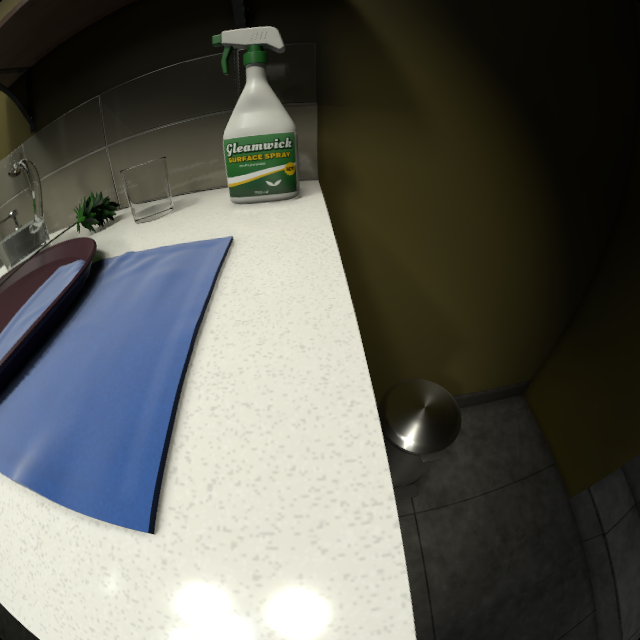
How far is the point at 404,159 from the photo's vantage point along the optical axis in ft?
1.496

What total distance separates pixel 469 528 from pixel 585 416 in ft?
2.078

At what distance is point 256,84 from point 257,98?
22mm

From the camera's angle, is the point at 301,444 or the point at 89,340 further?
the point at 89,340

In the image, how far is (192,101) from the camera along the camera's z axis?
1.139ft

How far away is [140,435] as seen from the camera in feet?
0.308

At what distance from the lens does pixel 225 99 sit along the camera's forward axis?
1.168ft

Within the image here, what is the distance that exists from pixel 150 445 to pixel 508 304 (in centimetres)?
91.8

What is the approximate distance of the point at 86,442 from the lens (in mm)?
86

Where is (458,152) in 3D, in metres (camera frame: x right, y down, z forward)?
(0.288, -0.348, 0.439)

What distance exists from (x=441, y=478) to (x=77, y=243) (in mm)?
1218

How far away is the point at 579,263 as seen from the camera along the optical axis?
0.615 m

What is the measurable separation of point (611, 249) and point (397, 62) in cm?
93.8

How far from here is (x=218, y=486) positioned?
85 mm

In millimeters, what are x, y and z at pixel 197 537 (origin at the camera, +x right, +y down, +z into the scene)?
(-44, 78, 68)

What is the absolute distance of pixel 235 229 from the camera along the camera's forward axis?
0.918 feet

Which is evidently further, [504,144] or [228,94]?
[504,144]

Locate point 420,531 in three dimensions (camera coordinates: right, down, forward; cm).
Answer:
(34.8, 73.1, 69.6)

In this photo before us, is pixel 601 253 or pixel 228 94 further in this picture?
pixel 601 253

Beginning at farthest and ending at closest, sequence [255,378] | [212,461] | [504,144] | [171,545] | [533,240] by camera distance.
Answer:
[533,240] > [504,144] > [255,378] > [212,461] > [171,545]

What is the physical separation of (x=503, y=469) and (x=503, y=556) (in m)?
0.374

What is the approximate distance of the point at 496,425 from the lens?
98.7 centimetres

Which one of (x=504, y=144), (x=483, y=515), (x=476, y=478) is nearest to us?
(x=504, y=144)
